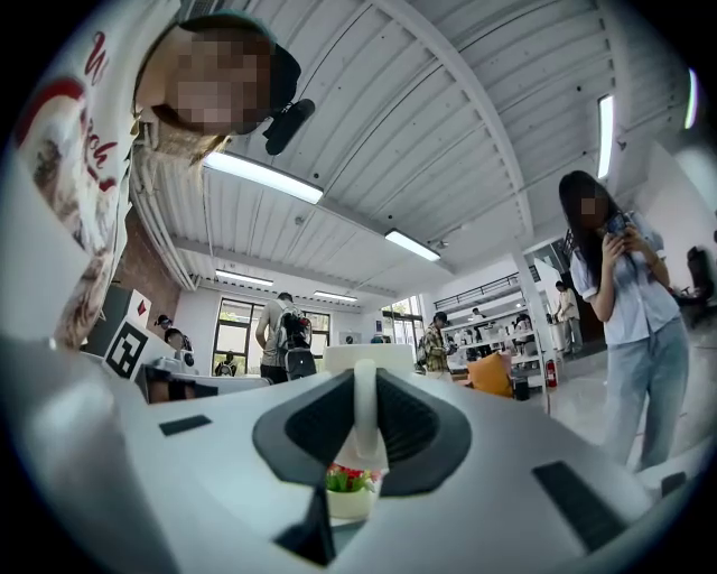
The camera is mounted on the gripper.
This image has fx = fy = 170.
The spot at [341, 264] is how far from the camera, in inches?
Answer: It's 142.3 inches away.
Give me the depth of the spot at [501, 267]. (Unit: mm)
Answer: The spot at [501, 267] sits about 5795 millimetres away.
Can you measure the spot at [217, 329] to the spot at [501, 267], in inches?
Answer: 399.8 inches or so.
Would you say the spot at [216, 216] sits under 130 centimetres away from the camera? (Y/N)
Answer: N
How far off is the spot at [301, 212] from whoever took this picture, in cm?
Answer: Somewhere near 224.5 centimetres.
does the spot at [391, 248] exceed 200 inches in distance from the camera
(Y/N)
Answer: N
